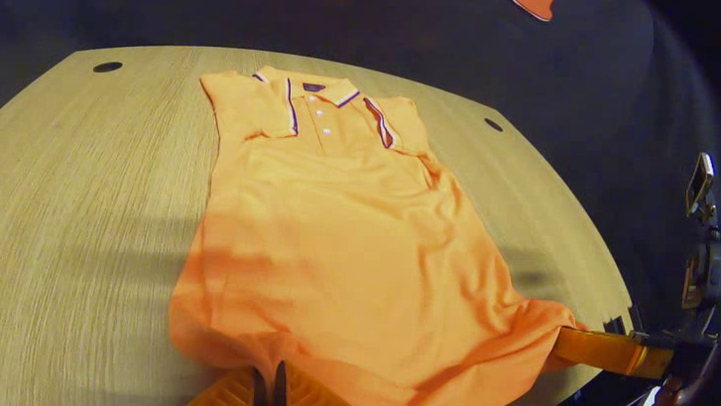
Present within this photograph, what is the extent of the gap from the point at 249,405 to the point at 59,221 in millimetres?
239

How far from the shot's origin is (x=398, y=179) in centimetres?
37.6

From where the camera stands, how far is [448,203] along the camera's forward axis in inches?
14.18

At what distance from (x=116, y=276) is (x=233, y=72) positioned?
42.3cm

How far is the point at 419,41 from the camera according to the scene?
2.142ft

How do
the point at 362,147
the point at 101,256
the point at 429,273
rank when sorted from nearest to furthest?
1. the point at 101,256
2. the point at 429,273
3. the point at 362,147

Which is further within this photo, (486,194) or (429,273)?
(486,194)

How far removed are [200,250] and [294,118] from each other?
0.251 meters

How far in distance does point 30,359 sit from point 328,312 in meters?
0.224

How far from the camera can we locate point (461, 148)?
534mm

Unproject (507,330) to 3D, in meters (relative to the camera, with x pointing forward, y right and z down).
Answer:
(0.251, 0.145, 0.122)

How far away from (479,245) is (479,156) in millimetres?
275

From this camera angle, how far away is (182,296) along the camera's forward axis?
180 millimetres

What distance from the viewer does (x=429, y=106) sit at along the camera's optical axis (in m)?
0.648

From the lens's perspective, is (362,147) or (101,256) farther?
(362,147)

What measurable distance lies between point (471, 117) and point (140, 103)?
678 mm

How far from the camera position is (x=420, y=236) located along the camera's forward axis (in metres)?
0.311

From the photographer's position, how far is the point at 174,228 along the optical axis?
21.9cm

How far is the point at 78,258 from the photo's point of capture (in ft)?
0.536

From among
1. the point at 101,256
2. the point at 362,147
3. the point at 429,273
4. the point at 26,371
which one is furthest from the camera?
the point at 362,147

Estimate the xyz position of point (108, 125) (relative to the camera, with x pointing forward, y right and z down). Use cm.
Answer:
(28.3, -29.0, -11.9)

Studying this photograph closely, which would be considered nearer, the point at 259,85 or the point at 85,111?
the point at 85,111

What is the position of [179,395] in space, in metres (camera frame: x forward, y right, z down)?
(0.132, -0.100, 0.131)
